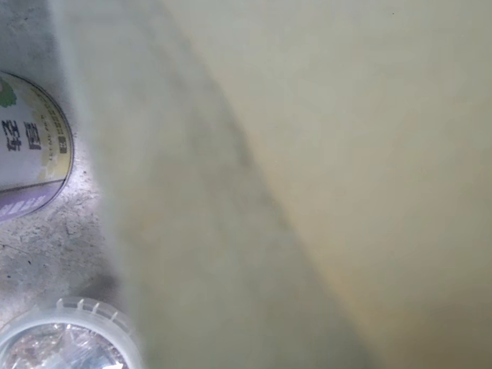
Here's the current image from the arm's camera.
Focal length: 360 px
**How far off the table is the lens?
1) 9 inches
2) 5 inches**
1) 9 inches

